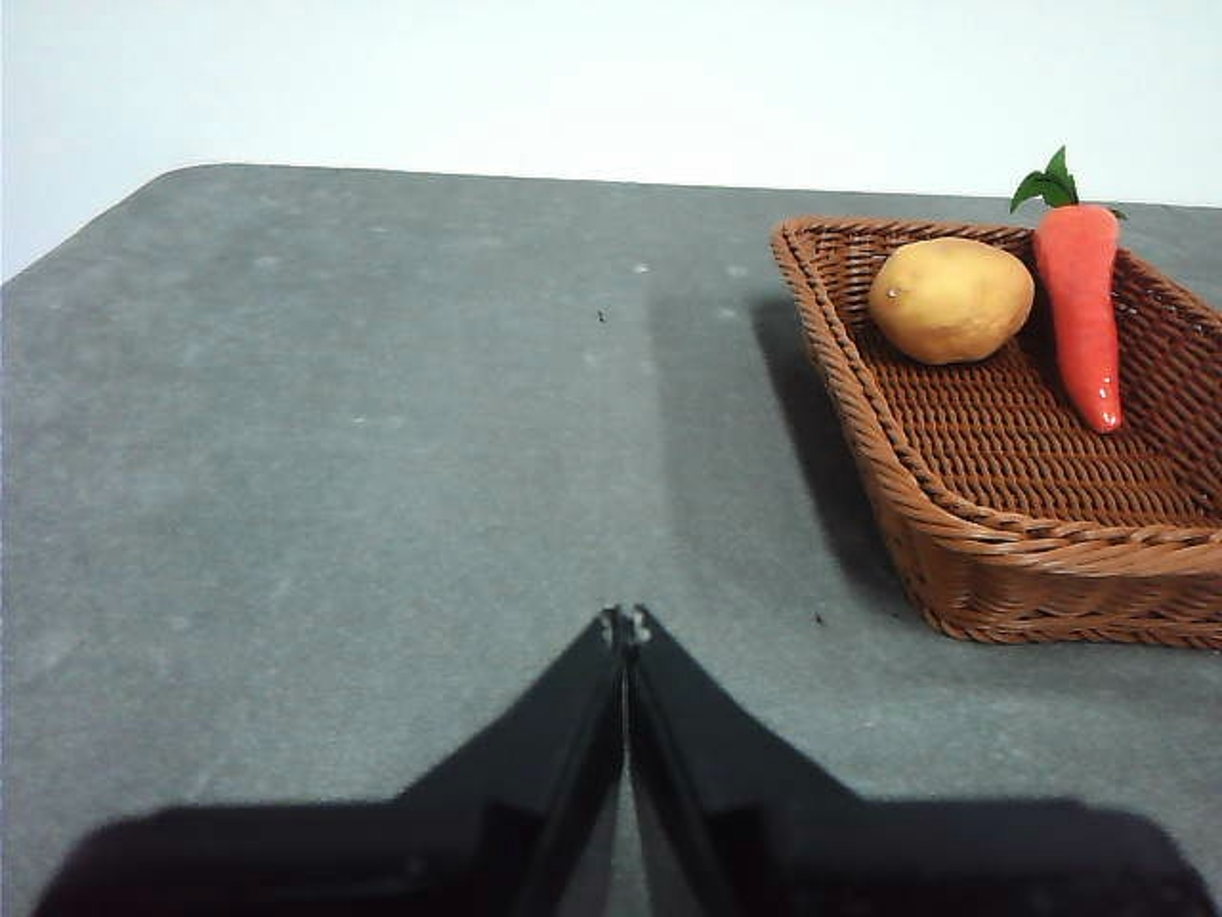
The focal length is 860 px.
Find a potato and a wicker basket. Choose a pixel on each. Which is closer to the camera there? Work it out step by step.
Potato: pixel (948, 297), depth ≈ 41.1 cm
Wicker basket: pixel (1033, 526), depth ≈ 24.4 cm
Depths: 24.4 < 41.1
Answer: wicker basket
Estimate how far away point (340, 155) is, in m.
0.719
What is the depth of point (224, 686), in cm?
26.0
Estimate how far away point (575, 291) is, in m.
0.528
